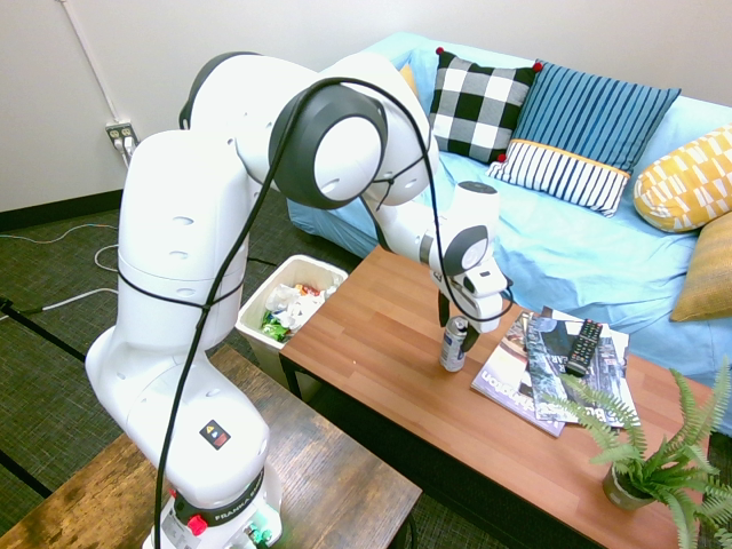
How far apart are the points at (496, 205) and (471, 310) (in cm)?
20.2
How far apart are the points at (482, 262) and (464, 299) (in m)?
0.09
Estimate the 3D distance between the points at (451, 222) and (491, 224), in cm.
9.2
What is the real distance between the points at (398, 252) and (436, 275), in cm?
19.8
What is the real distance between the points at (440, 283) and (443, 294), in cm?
3.1
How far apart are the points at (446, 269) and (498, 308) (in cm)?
15.4
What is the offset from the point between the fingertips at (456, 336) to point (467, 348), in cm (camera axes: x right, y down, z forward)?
1.1, 1.7, -4.7
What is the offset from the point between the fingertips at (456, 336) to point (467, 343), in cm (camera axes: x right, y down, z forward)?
0.8, 0.5, -6.0
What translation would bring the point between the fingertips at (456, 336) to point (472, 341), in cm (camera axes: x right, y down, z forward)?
2.0, 0.1, -5.8
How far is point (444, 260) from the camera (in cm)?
71.0
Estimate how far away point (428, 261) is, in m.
0.73
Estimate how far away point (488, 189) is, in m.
0.75
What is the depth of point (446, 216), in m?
0.73
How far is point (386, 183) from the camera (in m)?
0.52
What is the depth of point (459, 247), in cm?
70.2
